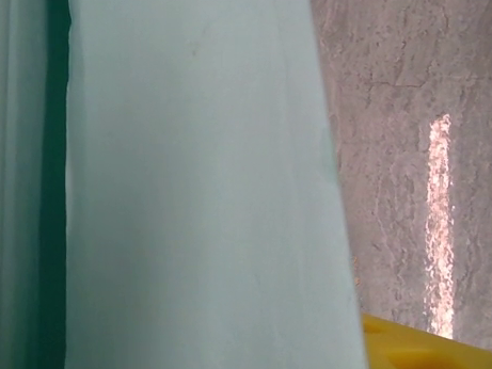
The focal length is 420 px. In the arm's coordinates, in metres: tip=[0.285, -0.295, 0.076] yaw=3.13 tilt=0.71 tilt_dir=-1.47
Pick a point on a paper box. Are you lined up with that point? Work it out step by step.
Paper box: pixel (194, 182)
Going straight down, the gripper lands at: (194, 329)
Gap right in the image: about 0.004 m
Gap up in the image: about 0.024 m
Image right, in the arm's axes = (cos(yaw), sin(yaw)) = (cos(3.13), sin(3.13)) = (-1.000, 0.012)
Image up, in the arm's axes = (-sin(yaw), cos(yaw)) = (-0.012, -1.000)
Move = gap right * image right + gap up * image up = 0.004 * (-1.000, 0.012) + 0.024 * (-0.012, -1.000) = (-0.004, -0.024) m
Target = tip + move = (0.285, -0.295) + (-0.004, -0.024) = (0.281, -0.319) m
Length of the move = sqrt((-0.004)^2 + (-0.024)^2) = 0.024 m
Lined up (within 0.02 m)? 0.024 >= 0.02, so no
